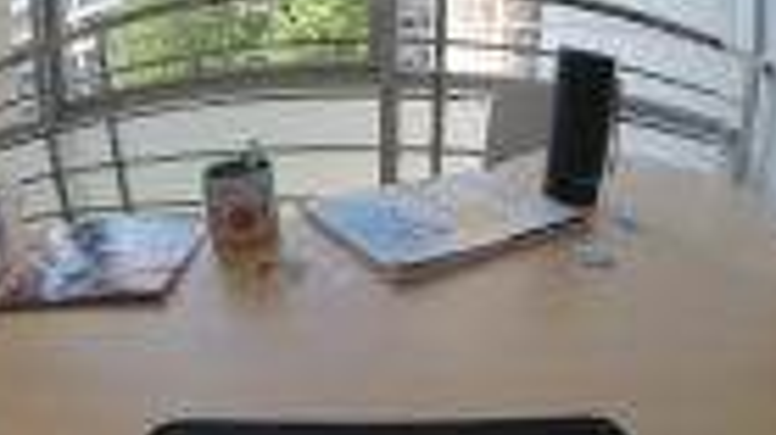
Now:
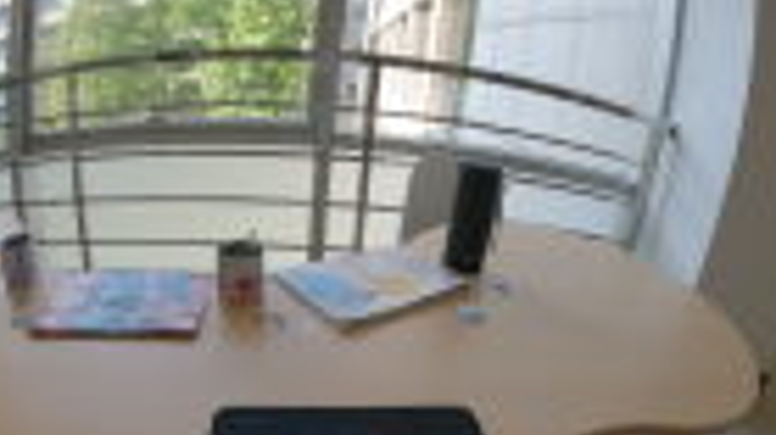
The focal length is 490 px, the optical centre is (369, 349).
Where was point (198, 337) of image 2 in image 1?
[168, 300]
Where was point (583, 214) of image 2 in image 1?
[688, 155]
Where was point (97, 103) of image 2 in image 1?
[130, 60]
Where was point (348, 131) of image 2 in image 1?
[415, 66]
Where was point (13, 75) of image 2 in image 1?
[39, 42]
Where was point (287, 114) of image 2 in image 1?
[343, 53]
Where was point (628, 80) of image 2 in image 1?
[713, 17]
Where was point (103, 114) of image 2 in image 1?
[136, 70]
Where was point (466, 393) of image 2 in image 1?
[601, 393]
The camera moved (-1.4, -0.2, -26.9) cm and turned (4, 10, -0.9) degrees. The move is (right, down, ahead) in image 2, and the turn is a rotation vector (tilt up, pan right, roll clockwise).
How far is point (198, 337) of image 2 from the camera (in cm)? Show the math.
Match in image 1: (168, 300)
Lens distortion: too large to triangulate
Estimated depth ≈ 64.7 cm
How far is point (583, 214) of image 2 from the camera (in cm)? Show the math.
Match in image 1: (688, 155)
Lens distortion: too large to triangulate
Estimated depth ≈ 221.6 cm
